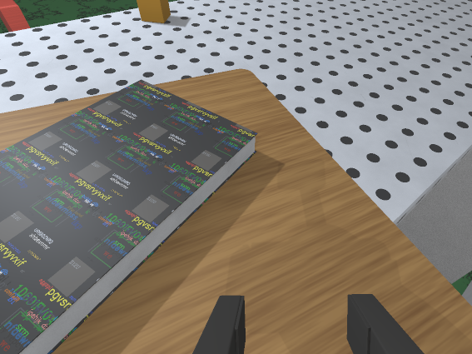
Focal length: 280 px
Operator: Vertical offset of the book w.r.t. gripper axis, gripper frame.
Robot: About 3.3 centimeters up.
Operator: Distance from the jaw tips to the spot at pixel (360, 97) along the approach axis?
Robot: Approx. 28.4 centimeters.
Operator: Where does the spot at pixel (360, 97) lie vertically with respect to the gripper's line of approach, according to the wrist camera?
Robot: Nudge it 15.3 centimeters up.
Operator: find the forward offset of the book from the fingertips along the gripper's axis
Robot: 9.4 centimeters ahead.
Operator: Should the hand be moved left or right to match up with the book?
Robot: Left, judging by the image.
